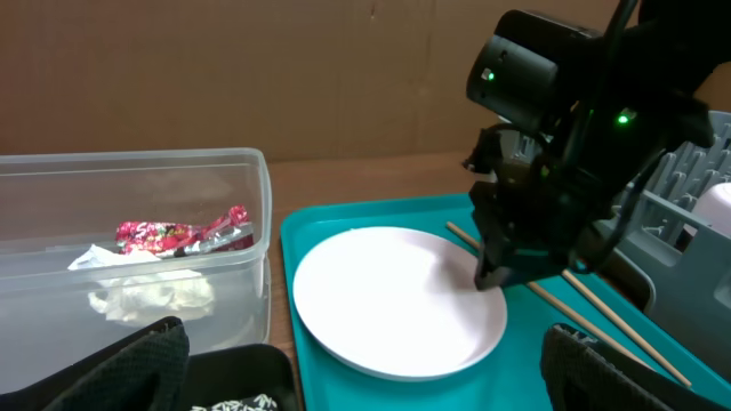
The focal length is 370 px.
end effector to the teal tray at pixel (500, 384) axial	0.118 metres
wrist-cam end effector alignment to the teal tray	right by 0.100 metres and down by 0.168 metres
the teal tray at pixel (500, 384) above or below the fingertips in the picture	below
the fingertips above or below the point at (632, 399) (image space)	above
